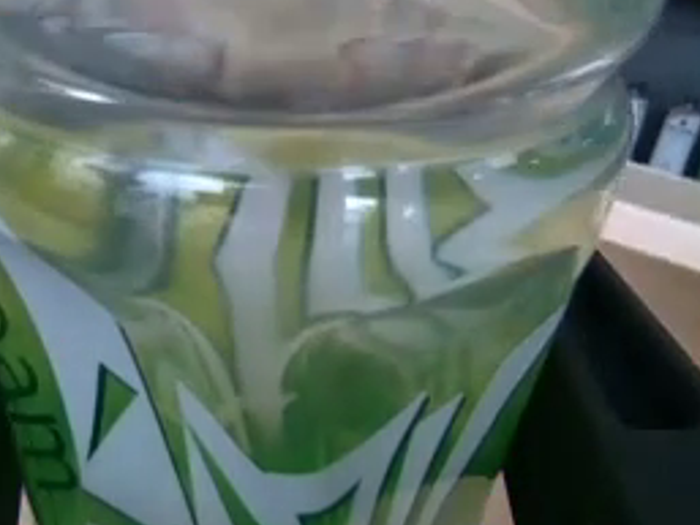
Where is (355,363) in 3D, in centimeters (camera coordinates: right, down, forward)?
(0.0, 0.8, 7.6)

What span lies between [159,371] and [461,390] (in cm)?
2.7

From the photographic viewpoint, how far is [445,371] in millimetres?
80

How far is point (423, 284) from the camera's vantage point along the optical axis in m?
0.076

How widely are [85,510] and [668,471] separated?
52mm

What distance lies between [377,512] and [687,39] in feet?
5.959

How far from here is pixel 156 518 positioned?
8.3cm

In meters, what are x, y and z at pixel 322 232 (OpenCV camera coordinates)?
(-0.002, -0.002, 0.072)

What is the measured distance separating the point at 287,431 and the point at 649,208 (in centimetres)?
35.0

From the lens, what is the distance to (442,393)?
81 millimetres

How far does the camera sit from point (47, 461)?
3.31 inches

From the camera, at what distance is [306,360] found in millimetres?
75

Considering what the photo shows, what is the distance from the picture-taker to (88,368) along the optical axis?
0.249ft

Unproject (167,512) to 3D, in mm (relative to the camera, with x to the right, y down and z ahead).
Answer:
(-17, 23, 82)

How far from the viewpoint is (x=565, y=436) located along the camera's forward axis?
91mm

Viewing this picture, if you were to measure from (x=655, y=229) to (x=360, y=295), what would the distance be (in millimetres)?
341

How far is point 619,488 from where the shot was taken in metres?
0.079
